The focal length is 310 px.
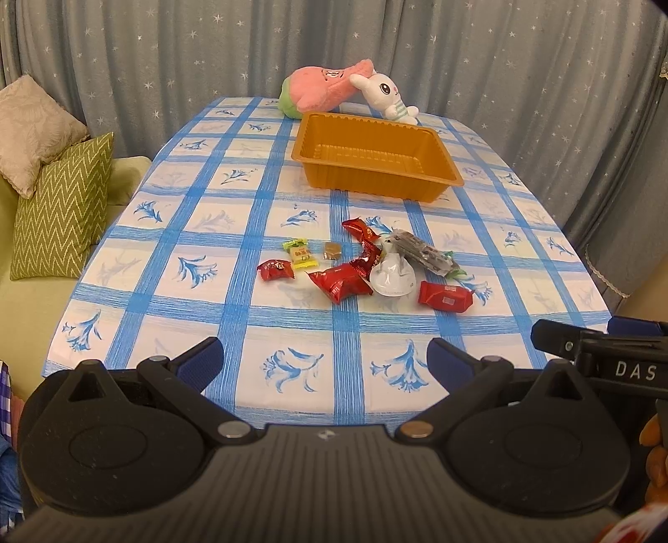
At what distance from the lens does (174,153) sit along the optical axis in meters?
0.546

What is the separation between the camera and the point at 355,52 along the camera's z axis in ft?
2.442

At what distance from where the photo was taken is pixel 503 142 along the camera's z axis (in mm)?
950

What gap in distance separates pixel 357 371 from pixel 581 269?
1.528ft

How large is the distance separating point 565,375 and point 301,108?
0.684 meters

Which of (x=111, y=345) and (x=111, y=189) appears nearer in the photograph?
(x=111, y=345)

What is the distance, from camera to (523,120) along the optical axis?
91.1cm

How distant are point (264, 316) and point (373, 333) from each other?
115 millimetres

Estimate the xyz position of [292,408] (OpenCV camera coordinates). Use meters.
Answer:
(-0.029, 0.127, 0.254)

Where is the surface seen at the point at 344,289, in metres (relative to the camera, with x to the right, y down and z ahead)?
(0.019, 0.026, 0.323)

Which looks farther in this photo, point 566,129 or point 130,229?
point 566,129

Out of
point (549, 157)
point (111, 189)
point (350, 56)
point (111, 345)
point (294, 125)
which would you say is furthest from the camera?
point (549, 157)

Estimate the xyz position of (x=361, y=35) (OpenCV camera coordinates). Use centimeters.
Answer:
(10.2, -64.5, 70.1)

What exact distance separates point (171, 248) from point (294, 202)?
0.195m

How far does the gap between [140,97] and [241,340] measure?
3.251ft

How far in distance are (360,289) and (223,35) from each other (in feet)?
2.889

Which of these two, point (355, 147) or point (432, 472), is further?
point (355, 147)

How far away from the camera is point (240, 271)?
35.8 cm

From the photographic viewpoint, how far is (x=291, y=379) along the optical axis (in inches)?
10.78

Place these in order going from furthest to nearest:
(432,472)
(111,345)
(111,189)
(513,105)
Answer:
(111,189) > (513,105) > (111,345) > (432,472)

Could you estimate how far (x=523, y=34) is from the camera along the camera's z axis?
64.8cm

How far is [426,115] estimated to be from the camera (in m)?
0.863

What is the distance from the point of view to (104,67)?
0.723 metres
